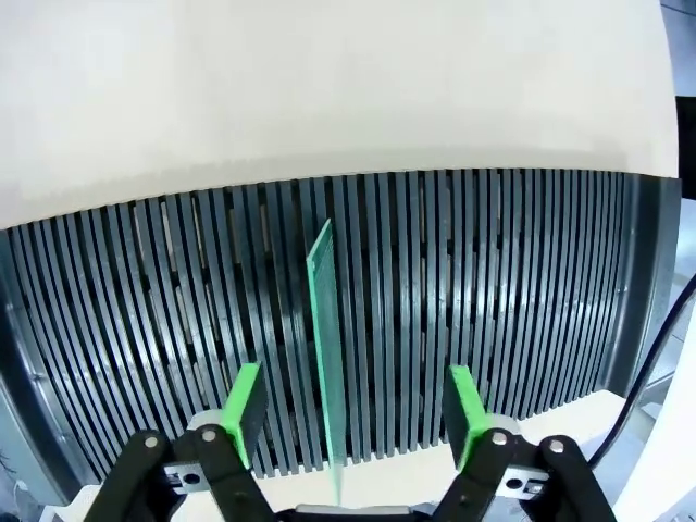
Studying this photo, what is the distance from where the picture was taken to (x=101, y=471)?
0.197m

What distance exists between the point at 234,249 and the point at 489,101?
170mm

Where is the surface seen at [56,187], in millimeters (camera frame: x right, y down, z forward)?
(-163, -47, 170)

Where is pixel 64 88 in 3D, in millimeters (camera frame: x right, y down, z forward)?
(-156, -101, 156)

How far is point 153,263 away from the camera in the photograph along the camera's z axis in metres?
0.173

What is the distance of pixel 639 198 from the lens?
0.724ft

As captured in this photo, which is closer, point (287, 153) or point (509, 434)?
point (509, 434)

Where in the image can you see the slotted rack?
(500,283)

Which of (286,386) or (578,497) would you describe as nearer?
(578,497)

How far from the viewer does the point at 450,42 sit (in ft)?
0.635

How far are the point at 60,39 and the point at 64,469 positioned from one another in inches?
10.34

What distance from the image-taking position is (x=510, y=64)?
20.4cm

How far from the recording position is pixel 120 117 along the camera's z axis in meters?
0.170

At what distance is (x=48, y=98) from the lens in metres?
0.155

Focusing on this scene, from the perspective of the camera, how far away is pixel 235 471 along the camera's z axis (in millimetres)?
84

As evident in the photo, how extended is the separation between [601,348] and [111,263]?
0.335 m

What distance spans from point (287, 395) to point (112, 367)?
0.334 ft

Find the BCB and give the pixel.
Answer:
(324, 327)

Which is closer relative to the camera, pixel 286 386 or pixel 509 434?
pixel 509 434
